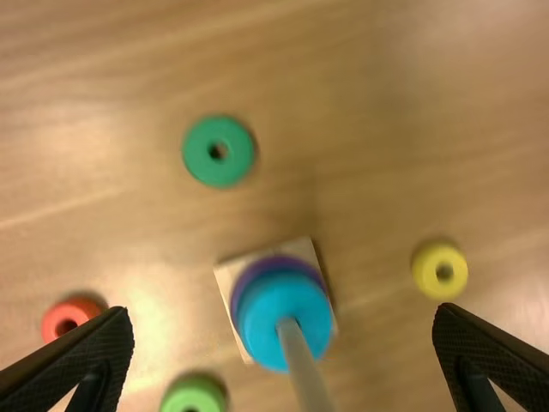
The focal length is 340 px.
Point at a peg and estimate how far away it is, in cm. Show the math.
Position in the image: (307, 371)
Edge pixels: (290, 373), (314, 363)
Span in the image = √((314 - 290)² + (373 - 363)²) = 26 px
Real span ≈ 1.3 cm
Depth = focal length × real span / span in the image = 340 × 1.3 / 26 = 17.0 cm
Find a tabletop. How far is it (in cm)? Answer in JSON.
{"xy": [385, 128], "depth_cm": 30.7}
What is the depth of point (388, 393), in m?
0.309
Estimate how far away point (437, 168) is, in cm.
31.4
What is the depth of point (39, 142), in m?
0.272
